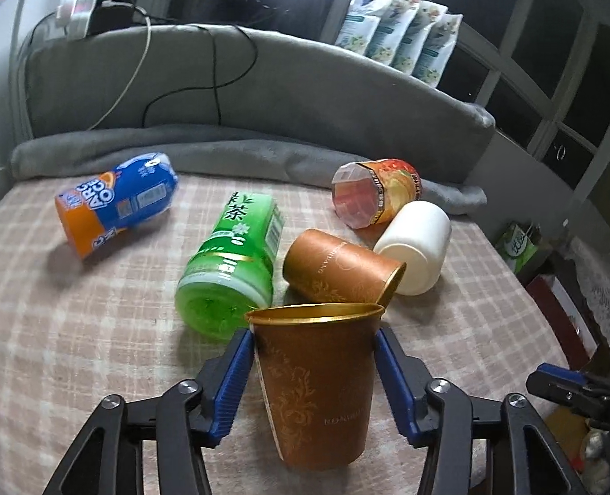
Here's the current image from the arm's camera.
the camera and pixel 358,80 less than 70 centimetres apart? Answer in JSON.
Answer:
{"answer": true}
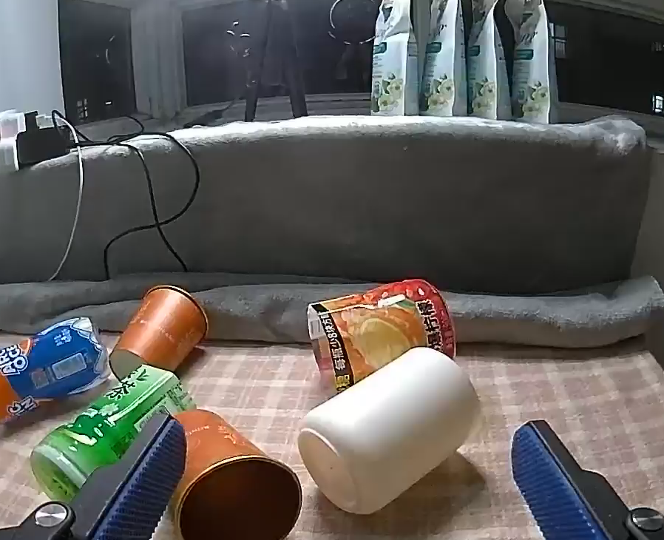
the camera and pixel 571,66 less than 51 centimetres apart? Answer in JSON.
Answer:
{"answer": false}
